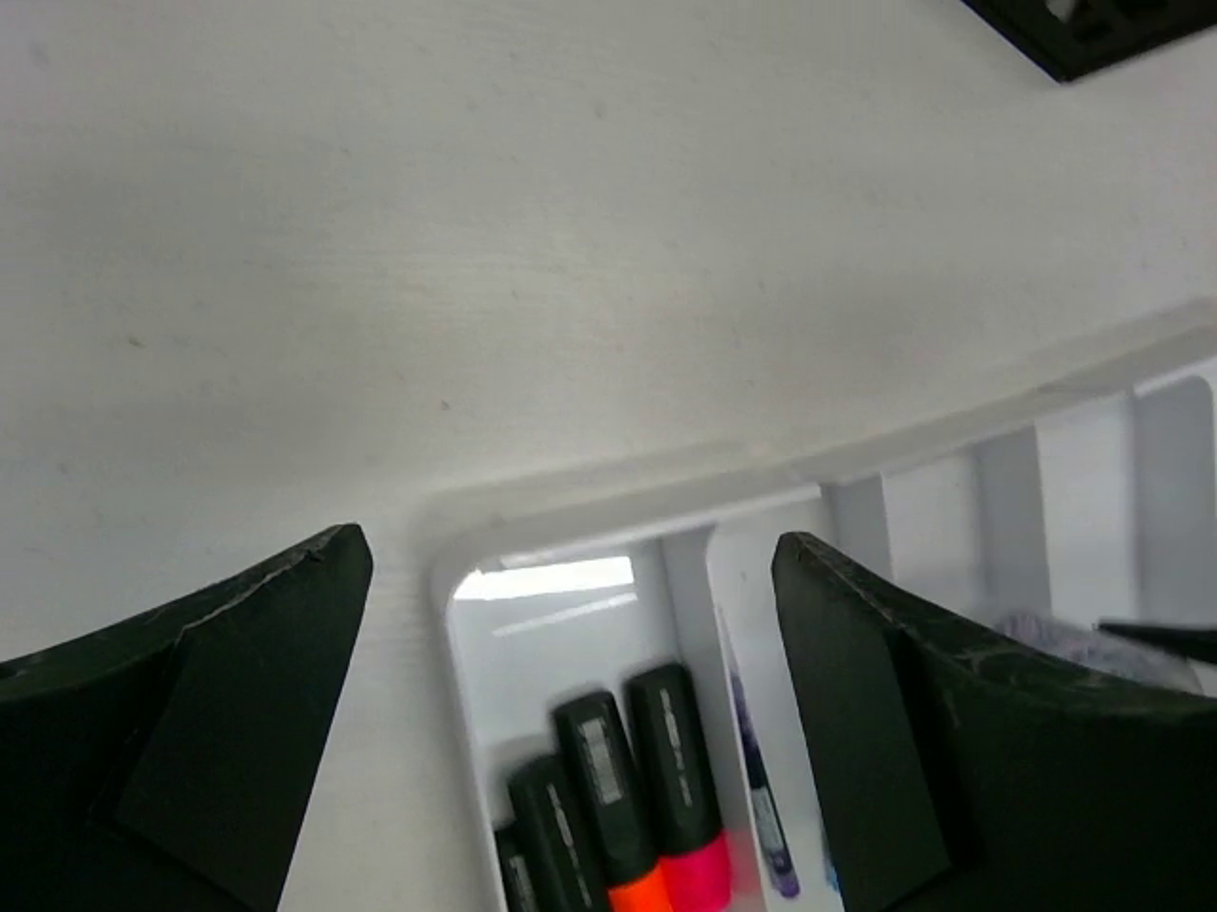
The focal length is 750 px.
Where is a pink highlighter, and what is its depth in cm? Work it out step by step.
Position in the image: (670, 741)
Edge pixels: (649, 797), (712, 783)
Span in pixels = √((712 − 649)² + (797 − 783)²) = 65 px
Physical span ≈ 2.5 cm
Depth = focal length × physical span ÷ span in pixels = 750 × 2.5 ÷ 65 = 28.8 cm
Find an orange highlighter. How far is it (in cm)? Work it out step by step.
Position in the image: (590, 726)
Edge pixels: (585, 816), (643, 798)
Span in pixels = √((643 − 585)² + (816 − 798)²) = 61 px
Physical span ≈ 2.3 cm
Depth = focal length × physical span ÷ span in pixels = 750 × 2.3 ÷ 61 = 28.3 cm
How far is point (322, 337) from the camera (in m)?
0.242
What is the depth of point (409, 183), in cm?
24.5
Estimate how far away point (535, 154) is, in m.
0.258
